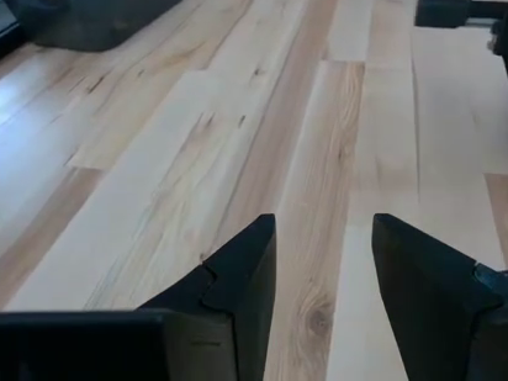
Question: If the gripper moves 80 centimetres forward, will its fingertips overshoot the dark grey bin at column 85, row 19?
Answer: yep

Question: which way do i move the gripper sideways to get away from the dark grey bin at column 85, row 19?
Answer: right

